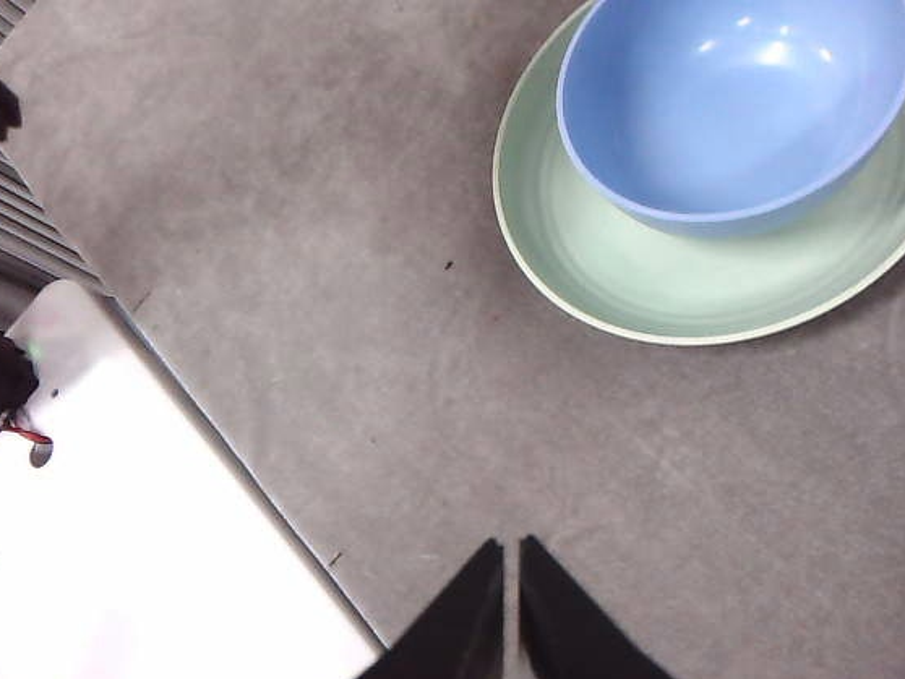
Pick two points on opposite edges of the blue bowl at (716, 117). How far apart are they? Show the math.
Physical size ~ 12.8 cm
Edge pixels: (558, 118), (896, 118)
Size in the image = 896 - 558 = 338 px
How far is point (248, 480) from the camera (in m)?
0.389
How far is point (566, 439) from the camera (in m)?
0.329
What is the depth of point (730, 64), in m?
0.344
